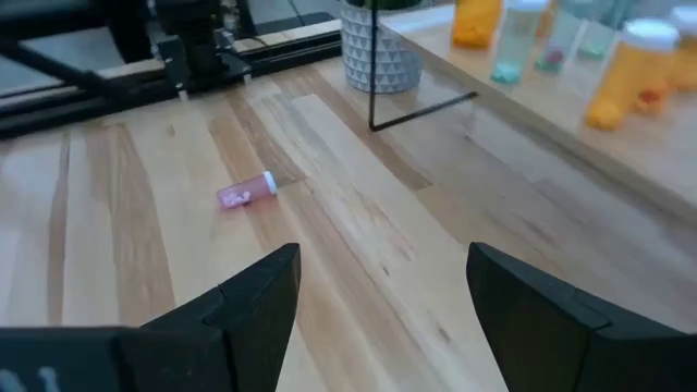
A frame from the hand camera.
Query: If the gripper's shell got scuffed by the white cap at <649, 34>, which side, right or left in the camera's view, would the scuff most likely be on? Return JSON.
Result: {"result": "right"}
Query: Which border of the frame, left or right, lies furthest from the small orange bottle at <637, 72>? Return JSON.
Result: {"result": "left"}
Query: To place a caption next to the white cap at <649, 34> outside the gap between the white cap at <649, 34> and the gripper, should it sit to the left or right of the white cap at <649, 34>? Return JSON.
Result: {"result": "right"}
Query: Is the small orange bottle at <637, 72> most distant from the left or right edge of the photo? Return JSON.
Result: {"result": "left"}
